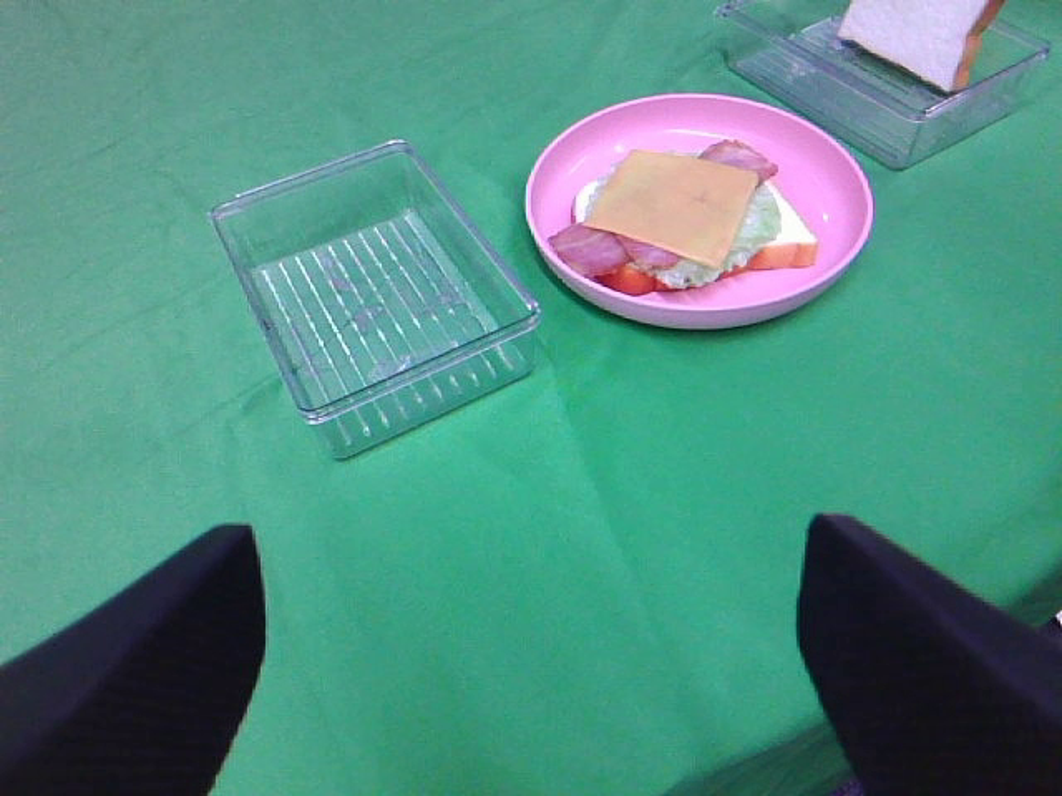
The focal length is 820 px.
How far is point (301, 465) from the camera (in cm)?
43.4
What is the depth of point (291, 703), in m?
0.354
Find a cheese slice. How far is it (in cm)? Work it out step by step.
Pixel: (676, 203)
Opposite edges: (609, 178), (741, 222)
Apparent size = sqrt((741 - 609)^2 + (222 - 178)^2) = 139 px
Actual size ≈ 8.9 cm
Distance from the camera = focal length * actual size / apparent size = 820 * 8.9 / 139 = 52.5 cm
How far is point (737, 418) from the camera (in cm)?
43.6
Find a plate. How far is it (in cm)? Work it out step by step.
Pixel: (820, 178)
Opposite edges: (525, 210), (873, 210)
Apparent size = 873 - 525 = 348 px
Actual size ≈ 20.9 cm
Distance from the camera = focal length * actual size / apparent size = 820 * 20.9 / 348 = 49.2 cm
